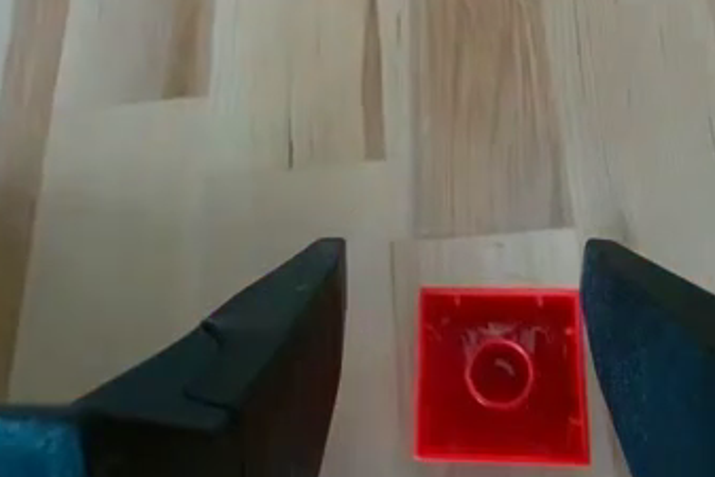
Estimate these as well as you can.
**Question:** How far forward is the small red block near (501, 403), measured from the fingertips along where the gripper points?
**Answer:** It's 0.8 centimeters.

